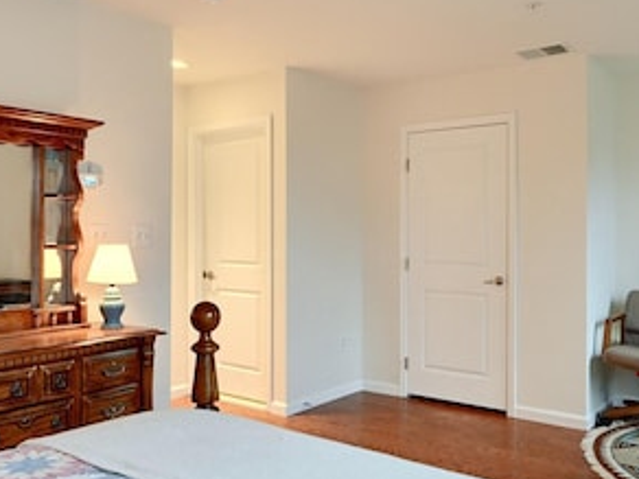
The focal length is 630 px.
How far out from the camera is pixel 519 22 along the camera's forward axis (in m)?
3.37

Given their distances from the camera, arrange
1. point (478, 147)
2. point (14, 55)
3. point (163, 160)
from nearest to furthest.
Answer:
point (14, 55)
point (163, 160)
point (478, 147)

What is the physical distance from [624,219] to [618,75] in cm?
105

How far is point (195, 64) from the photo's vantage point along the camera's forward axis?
430 cm

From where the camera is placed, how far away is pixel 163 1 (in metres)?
3.13

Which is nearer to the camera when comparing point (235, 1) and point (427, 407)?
point (235, 1)

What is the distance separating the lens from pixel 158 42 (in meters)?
3.51

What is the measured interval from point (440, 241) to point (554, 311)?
0.97 metres

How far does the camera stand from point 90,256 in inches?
128

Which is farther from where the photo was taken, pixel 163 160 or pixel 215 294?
pixel 215 294

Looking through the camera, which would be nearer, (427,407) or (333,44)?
(333,44)

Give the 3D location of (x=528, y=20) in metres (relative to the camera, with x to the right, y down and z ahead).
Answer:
(1.13, -1.18, 3.33)

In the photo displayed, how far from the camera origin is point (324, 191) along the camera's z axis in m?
4.73

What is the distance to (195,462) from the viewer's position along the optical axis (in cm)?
154

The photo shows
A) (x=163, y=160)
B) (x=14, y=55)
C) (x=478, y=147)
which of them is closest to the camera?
(x=14, y=55)

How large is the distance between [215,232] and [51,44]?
6.94 ft

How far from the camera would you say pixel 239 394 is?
191 inches

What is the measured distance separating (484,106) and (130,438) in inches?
138

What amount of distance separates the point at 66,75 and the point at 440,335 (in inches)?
121

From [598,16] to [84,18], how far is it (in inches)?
104

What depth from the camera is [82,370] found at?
2754 millimetres

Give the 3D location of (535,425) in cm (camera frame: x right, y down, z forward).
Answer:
(144, 123, 416)

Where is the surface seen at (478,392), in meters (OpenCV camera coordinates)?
(1.15, 1.10, 4.53)
